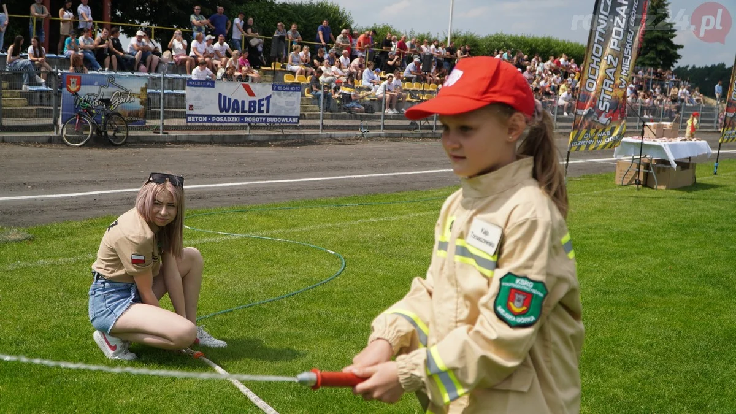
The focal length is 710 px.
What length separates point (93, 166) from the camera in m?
14.2

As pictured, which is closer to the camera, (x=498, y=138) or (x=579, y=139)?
(x=498, y=138)

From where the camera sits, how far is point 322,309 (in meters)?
6.11

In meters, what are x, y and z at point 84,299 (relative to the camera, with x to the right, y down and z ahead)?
(-2.41, 0.79, 6.07)

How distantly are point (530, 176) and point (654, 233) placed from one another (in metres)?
8.35

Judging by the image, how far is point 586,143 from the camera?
11938 millimetres

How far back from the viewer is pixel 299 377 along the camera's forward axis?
2186 millimetres

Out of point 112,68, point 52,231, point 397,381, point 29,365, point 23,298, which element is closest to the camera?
point 397,381

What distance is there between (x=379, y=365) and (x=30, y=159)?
14040 millimetres

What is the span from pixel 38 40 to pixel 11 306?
17.5 metres

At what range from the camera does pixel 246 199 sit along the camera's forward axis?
11.7m

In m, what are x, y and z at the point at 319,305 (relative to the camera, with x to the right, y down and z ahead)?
(-0.42, 0.86, 6.22)

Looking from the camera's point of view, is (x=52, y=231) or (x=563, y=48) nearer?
(x=52, y=231)

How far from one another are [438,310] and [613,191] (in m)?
12.6

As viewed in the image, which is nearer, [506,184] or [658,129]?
[506,184]

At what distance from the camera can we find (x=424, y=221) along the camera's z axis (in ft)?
33.4

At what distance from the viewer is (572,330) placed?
2.33 metres

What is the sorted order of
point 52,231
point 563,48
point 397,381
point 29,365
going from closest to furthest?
1. point 397,381
2. point 29,365
3. point 52,231
4. point 563,48

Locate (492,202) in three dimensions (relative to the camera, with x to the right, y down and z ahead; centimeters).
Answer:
(39, -2, 226)

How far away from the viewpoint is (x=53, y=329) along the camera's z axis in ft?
17.5

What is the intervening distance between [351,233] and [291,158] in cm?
860

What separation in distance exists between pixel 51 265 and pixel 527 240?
6.09 meters

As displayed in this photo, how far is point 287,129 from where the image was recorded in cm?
2209
